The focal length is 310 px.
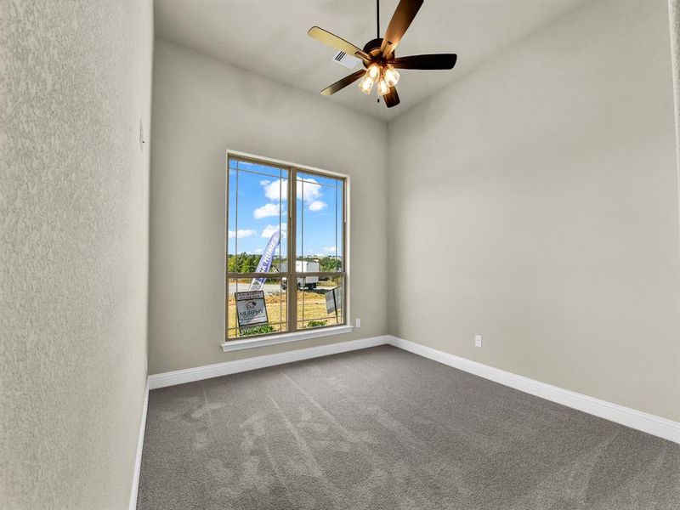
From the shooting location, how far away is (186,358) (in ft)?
9.65

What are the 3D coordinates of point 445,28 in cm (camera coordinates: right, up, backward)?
(94, 201, -279)

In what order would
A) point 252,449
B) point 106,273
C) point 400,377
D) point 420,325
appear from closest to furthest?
point 106,273 < point 252,449 < point 400,377 < point 420,325

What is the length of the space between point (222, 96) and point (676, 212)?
384 centimetres

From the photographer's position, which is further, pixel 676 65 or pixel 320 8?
pixel 320 8

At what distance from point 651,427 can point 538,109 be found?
259cm

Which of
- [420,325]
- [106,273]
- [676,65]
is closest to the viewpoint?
[676,65]

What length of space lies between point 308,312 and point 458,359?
1.77 meters

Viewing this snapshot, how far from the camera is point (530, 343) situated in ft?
9.26

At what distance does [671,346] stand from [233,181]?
383 cm

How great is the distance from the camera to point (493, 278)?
3145 mm

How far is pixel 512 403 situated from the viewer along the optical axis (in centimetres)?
259

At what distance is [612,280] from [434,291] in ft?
5.54

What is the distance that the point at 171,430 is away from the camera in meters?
2.12

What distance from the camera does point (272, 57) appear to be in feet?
10.3

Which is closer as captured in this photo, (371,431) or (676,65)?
(676,65)

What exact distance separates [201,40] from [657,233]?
401 cm

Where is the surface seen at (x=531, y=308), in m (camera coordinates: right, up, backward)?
(1.72, -0.49, -2.83)

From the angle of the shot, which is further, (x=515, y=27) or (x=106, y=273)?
(x=515, y=27)

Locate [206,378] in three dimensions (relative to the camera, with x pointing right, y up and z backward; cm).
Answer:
(-127, -119, -302)

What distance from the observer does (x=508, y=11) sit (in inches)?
103

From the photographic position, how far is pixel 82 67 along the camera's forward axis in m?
0.51

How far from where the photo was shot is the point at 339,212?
13.5 feet
